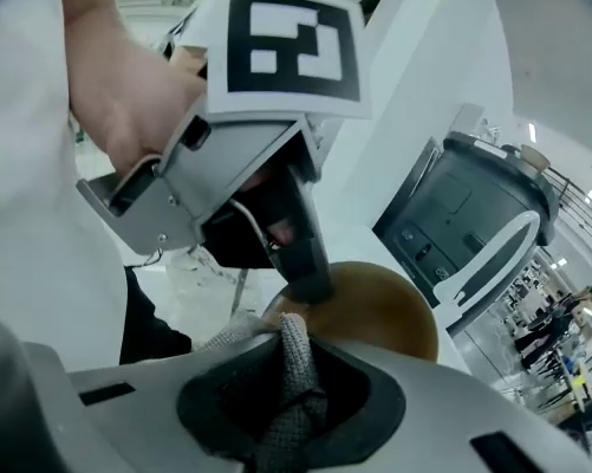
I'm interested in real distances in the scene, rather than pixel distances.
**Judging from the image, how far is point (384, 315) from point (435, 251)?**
About 665 millimeters apart.

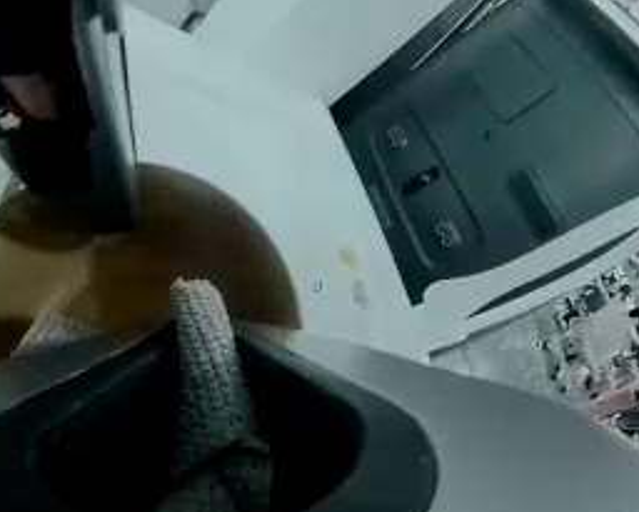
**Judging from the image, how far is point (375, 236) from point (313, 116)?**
About 243 millimeters apart.

